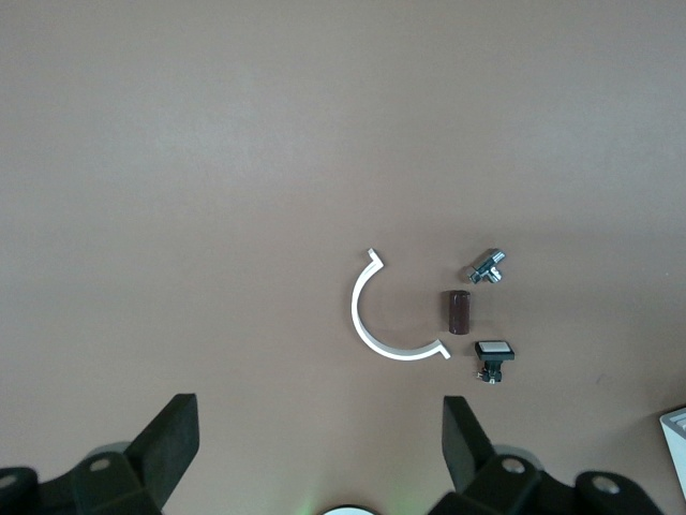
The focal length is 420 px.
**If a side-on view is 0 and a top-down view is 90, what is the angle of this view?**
79 deg.

